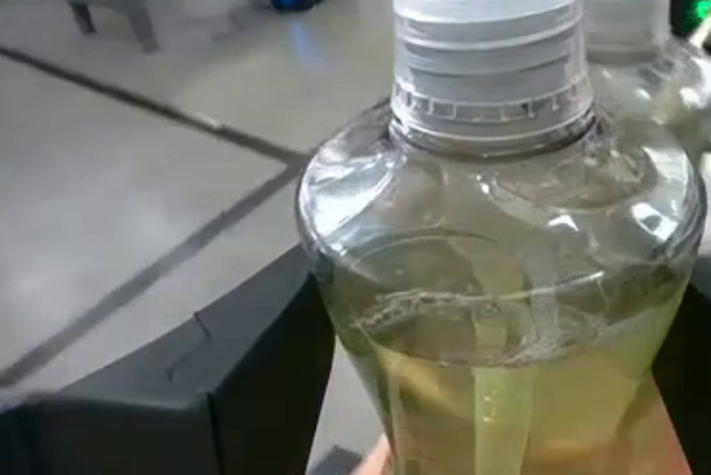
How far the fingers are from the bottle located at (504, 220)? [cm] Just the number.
3.1
